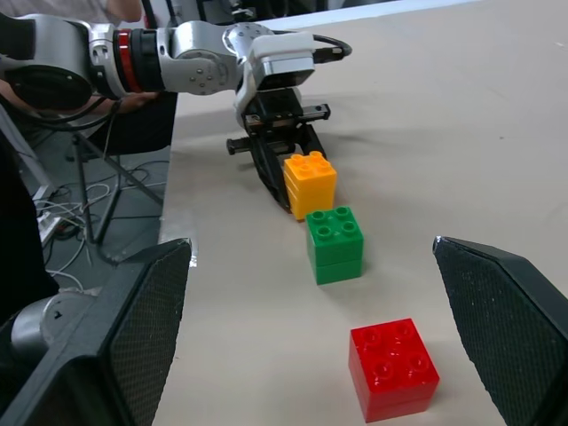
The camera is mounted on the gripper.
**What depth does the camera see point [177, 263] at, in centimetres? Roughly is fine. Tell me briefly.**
Point [177, 263] has a depth from the camera of 9 centimetres.

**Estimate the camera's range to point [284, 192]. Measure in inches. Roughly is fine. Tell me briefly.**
Point [284, 192] lies at roughly 11 inches from the camera.

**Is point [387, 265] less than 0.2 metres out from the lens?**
no

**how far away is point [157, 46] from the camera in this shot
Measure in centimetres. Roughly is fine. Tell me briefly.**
The camera sees point [157, 46] at a depth of 31 centimetres.

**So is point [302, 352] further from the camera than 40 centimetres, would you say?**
no

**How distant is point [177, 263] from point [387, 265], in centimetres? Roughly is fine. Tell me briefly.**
A string stretched from point [387, 265] to point [177, 263] would measure 18 centimetres.

